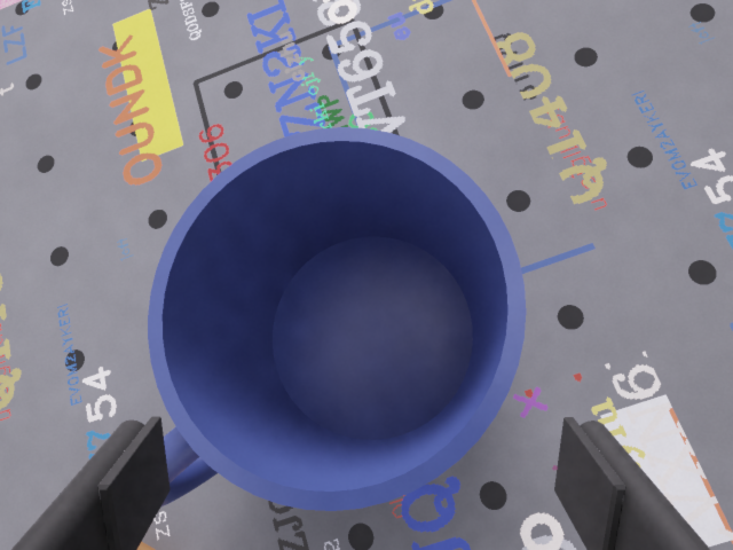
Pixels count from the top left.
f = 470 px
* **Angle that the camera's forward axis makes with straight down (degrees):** 16
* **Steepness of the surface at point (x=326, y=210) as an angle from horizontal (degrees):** 87
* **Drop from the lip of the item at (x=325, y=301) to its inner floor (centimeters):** 6.9
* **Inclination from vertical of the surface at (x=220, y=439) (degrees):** 1
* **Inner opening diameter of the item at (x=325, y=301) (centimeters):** 8.2
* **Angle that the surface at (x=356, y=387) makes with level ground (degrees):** 0
